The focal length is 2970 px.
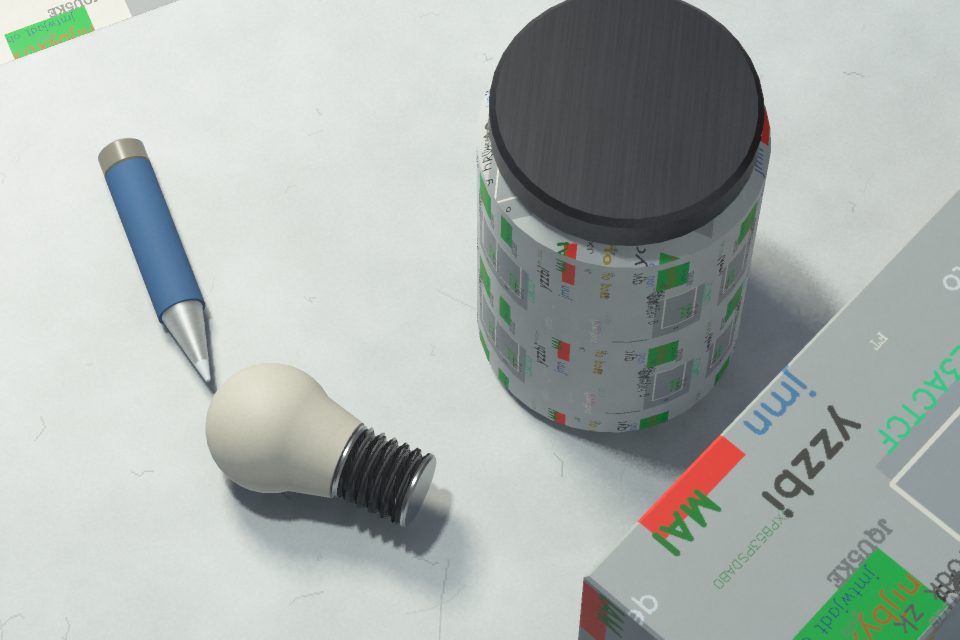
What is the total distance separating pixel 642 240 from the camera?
2.818ft

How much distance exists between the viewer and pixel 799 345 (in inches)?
39.09

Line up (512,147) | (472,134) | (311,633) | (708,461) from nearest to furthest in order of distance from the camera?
(708,461) < (512,147) < (311,633) < (472,134)

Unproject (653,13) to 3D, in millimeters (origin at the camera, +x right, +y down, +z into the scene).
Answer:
(51, -91, 881)

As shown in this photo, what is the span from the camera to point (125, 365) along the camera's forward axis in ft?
3.25

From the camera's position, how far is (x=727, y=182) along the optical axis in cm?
85.6

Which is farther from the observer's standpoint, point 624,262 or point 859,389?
point 624,262

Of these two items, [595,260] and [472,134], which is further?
[472,134]

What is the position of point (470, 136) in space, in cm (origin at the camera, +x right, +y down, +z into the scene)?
(-0.3, -6.3, 102.8)

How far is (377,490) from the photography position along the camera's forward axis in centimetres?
94.0

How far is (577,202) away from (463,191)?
0.555ft

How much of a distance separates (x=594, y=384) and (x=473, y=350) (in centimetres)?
6.5

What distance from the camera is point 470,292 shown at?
39.43 inches

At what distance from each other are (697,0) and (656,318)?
192mm

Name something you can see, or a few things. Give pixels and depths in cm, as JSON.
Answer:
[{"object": "bulb", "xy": [310, 445], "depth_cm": 93.8}]

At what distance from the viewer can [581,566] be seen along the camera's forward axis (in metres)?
0.96

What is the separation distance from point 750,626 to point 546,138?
27.4 cm

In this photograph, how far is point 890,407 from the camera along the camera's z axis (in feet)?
2.10
